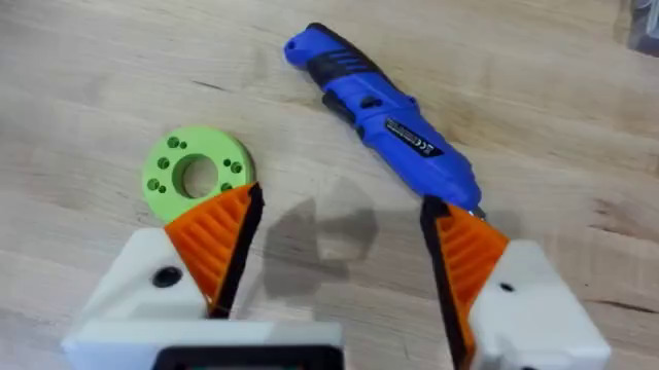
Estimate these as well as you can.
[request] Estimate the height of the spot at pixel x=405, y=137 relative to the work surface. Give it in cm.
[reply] Its height is 4.2 cm.
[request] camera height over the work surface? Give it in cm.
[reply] The camera is at 32.4 cm.
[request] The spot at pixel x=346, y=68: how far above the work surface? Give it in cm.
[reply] Its height is 3.6 cm.
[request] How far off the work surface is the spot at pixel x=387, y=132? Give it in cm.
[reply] It's 4.0 cm up.
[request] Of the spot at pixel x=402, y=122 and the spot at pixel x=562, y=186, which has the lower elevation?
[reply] It's the spot at pixel x=562, y=186.
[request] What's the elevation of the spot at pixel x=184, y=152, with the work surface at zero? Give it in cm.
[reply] Its height is 2.0 cm.
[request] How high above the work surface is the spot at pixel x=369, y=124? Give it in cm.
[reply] It's 3.6 cm up.
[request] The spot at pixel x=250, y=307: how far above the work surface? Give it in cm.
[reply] Its height is 0.0 cm.
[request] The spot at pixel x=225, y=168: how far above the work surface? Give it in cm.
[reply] Its height is 2.0 cm.
